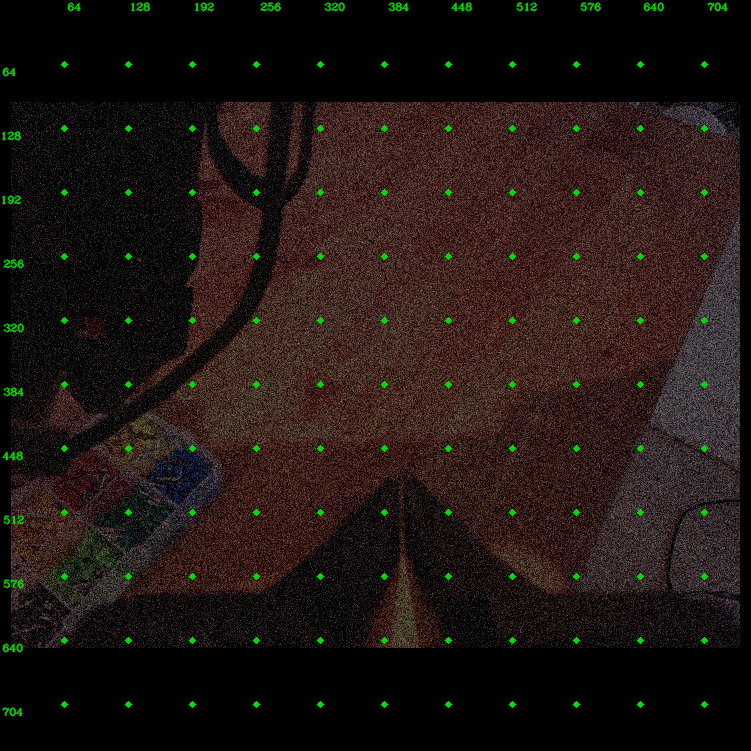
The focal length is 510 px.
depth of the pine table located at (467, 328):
12.1 inches
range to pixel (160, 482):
9.1 inches
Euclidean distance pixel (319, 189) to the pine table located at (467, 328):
6.4 inches
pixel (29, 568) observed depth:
8.1 inches
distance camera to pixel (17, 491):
8.7 inches
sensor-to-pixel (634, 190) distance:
15.7 inches
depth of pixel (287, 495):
9.4 inches
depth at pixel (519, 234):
14.2 inches
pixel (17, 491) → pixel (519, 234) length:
12.8 inches
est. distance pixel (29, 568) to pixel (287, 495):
4.1 inches
